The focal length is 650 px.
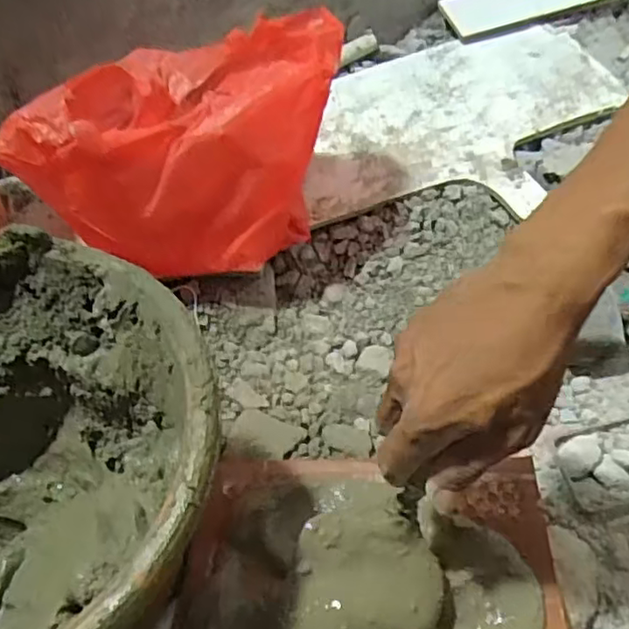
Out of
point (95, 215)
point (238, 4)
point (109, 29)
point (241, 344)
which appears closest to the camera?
point (95, 215)

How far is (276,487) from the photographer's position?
1.611 ft

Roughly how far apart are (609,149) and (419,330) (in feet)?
0.411

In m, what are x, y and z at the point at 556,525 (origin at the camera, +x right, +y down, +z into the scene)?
(0.187, 0.163, 0.506)

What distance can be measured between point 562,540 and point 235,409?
0.279 m

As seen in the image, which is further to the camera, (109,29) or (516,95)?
(516,95)

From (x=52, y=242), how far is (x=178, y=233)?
17.1 cm

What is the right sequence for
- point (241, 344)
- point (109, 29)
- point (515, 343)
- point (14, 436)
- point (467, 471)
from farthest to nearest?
point (109, 29)
point (241, 344)
point (14, 436)
point (467, 471)
point (515, 343)

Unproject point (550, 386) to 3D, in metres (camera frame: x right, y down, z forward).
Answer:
(0.113, 0.034, 0.312)

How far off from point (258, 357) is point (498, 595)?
28.9 centimetres

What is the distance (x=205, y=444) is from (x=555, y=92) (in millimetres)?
664

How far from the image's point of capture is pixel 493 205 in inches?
26.67

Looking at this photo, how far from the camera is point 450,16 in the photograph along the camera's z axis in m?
0.873

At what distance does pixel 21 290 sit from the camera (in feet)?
1.300

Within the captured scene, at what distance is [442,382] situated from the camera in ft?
1.048

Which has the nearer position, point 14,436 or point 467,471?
point 467,471

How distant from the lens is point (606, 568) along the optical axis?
1.581ft

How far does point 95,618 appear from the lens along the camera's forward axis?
0.864 feet

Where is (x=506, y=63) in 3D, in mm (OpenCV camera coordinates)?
(235, -308, 803)

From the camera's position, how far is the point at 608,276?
29.7cm

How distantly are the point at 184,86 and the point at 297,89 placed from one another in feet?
0.363

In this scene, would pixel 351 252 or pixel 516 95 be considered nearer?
pixel 351 252

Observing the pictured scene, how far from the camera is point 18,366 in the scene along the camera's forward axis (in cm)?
38.6
